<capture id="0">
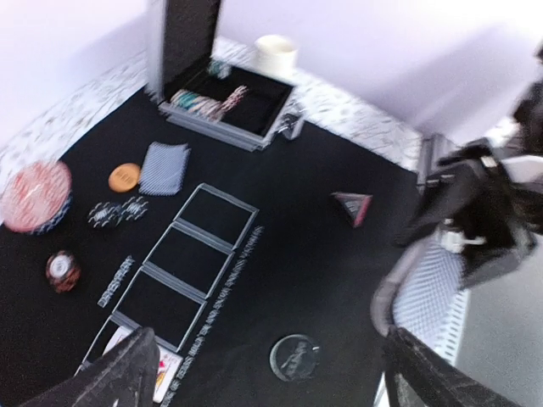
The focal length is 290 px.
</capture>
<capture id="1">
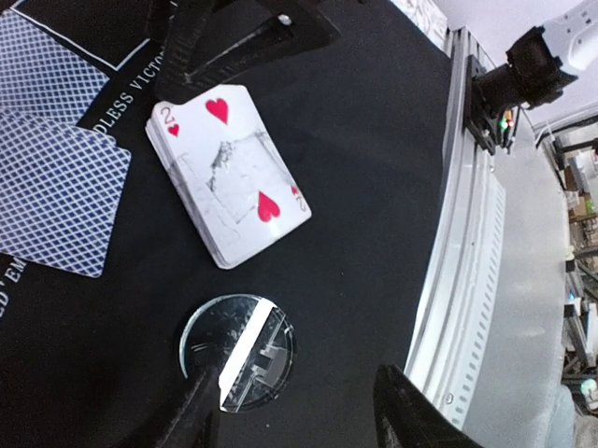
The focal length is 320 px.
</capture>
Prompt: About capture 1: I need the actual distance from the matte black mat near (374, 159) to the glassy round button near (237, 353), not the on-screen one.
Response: 0.17m

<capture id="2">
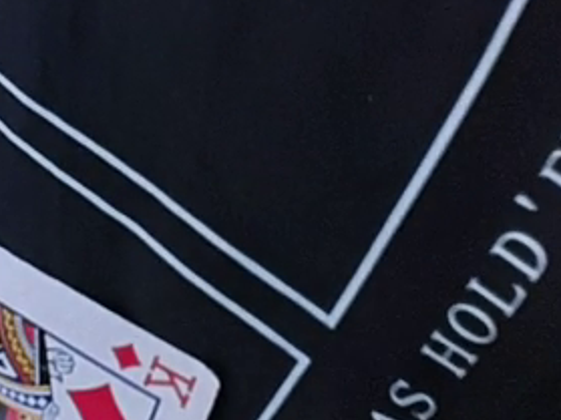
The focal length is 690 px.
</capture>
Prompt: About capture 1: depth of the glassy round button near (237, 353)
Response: 0.14m

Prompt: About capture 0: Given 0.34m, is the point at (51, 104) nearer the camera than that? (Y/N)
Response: N

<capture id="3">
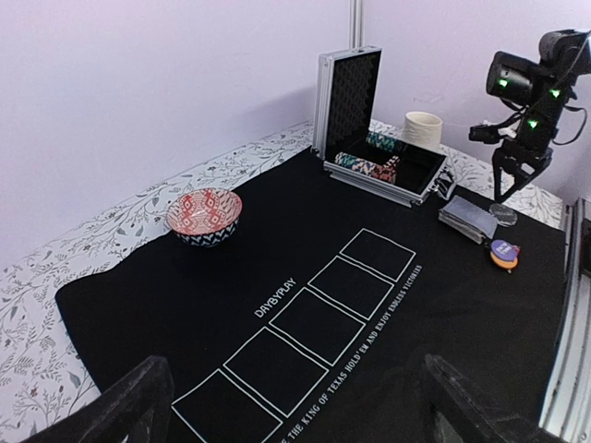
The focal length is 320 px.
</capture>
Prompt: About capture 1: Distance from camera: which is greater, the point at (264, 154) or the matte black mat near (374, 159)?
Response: The matte black mat near (374, 159)

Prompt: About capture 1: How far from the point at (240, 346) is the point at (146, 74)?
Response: 0.15m

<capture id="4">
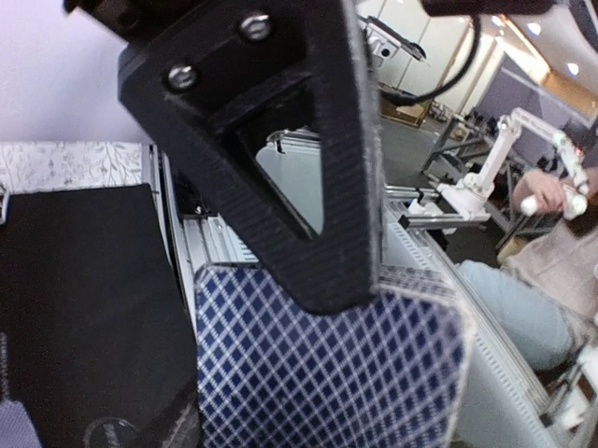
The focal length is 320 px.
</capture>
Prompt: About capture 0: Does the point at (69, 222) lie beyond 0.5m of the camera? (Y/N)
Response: N

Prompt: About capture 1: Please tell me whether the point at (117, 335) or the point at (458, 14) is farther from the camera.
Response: The point at (458, 14)

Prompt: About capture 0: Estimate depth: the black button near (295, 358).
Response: 0.32m

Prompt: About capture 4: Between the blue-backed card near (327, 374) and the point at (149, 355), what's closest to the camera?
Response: The blue-backed card near (327, 374)

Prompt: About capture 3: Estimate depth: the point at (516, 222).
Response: 0.50m

